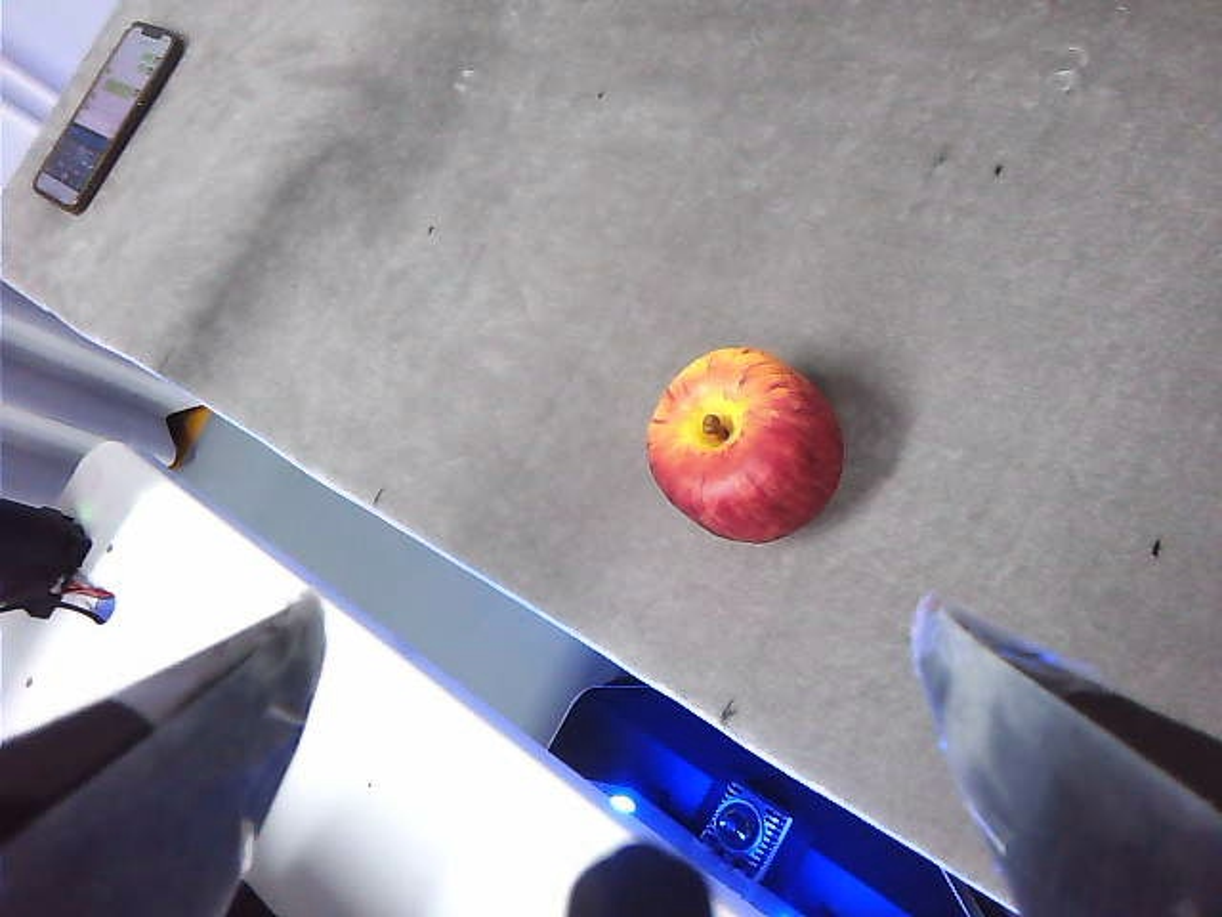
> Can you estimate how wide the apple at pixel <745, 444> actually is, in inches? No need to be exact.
roughly 3 in
